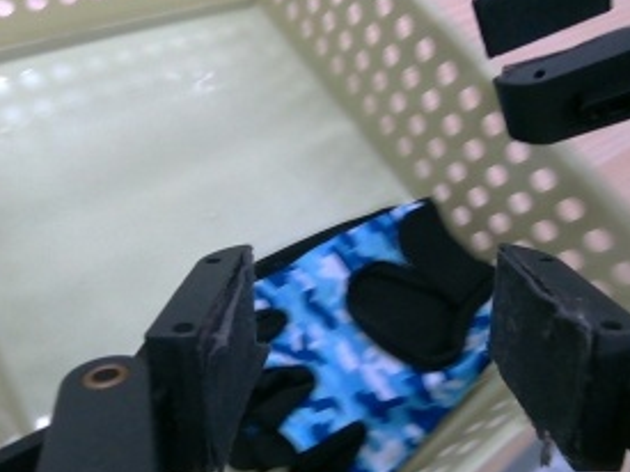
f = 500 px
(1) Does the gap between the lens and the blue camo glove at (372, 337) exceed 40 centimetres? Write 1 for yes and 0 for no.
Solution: 0
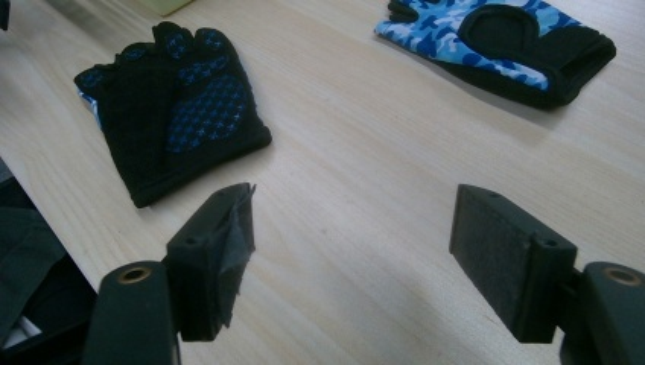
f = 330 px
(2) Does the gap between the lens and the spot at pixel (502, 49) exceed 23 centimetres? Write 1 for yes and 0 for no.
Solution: 0
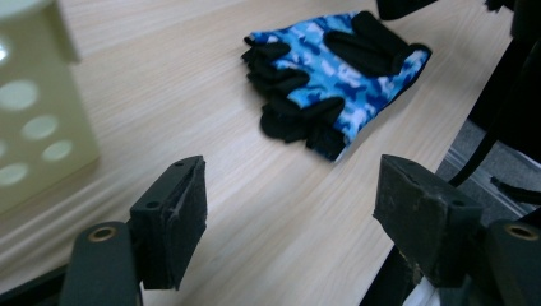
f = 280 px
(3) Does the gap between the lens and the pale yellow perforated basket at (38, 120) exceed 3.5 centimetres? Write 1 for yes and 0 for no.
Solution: 1
